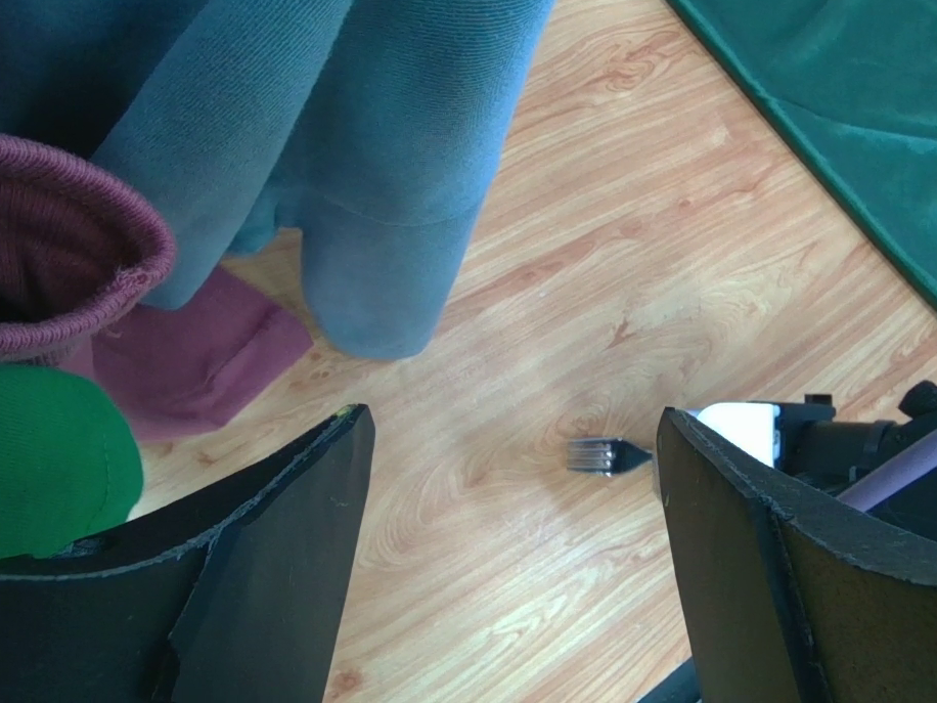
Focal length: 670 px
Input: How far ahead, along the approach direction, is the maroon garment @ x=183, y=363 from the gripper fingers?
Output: 0.130 metres
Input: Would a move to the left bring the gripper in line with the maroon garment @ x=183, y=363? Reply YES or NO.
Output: YES
